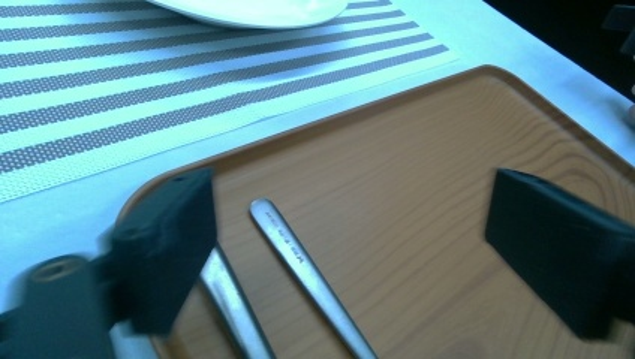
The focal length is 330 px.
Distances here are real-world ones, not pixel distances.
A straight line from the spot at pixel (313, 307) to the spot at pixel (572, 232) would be 10.0 centimeters long.
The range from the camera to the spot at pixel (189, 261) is 7.9 centimeters.
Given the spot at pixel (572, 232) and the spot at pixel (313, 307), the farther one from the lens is the spot at pixel (313, 307).
